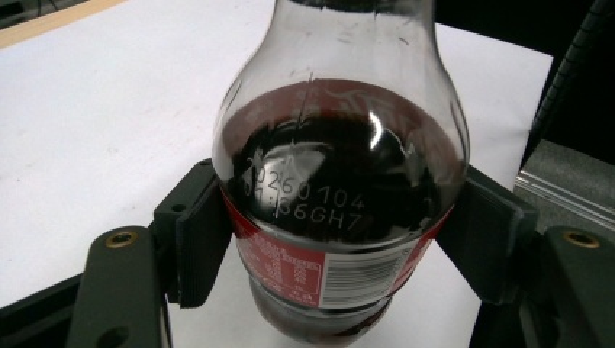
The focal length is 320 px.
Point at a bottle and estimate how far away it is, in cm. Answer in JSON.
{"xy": [340, 155], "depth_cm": 6.8}
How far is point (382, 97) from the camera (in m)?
0.068
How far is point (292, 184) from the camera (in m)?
0.070
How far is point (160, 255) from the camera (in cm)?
7.4
